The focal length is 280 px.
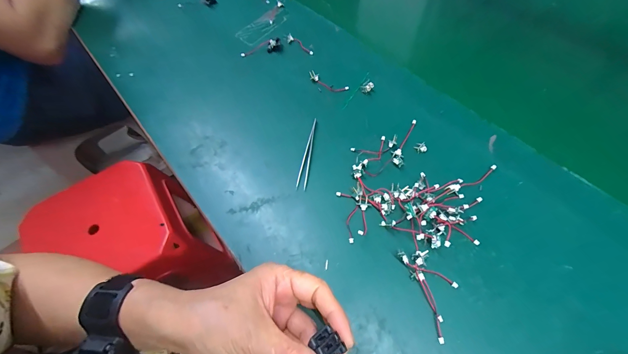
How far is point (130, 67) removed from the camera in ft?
1.57

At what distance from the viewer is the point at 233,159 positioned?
1.211ft

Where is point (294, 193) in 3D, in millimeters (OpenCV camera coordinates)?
(-23, 20, 328)

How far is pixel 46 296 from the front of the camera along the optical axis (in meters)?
0.25

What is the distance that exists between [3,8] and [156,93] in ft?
1.17

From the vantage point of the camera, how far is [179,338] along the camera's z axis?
20.2 cm

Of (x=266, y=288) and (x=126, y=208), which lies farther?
(x=126, y=208)

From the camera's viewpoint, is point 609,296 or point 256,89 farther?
point 256,89

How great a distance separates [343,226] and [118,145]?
147.2 cm

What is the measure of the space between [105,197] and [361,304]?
67.3cm

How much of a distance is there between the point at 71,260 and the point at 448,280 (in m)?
0.38

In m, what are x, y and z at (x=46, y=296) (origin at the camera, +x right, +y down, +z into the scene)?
(-0.243, 0.108, 0.251)

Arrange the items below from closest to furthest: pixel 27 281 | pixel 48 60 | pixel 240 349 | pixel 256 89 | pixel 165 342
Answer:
pixel 240 349
pixel 165 342
pixel 27 281
pixel 256 89
pixel 48 60

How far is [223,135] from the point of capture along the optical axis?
404mm

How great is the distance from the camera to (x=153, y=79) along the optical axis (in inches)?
18.65

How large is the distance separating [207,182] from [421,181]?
261 mm

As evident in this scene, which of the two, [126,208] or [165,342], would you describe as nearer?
[165,342]

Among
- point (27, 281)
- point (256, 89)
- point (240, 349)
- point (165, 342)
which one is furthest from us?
point (256, 89)

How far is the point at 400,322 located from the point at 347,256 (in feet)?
0.25

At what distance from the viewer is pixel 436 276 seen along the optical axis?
27.0 cm

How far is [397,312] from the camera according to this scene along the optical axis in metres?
0.26

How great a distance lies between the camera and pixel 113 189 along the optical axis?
2.191ft

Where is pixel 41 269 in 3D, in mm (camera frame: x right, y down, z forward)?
(-262, 89, 265)
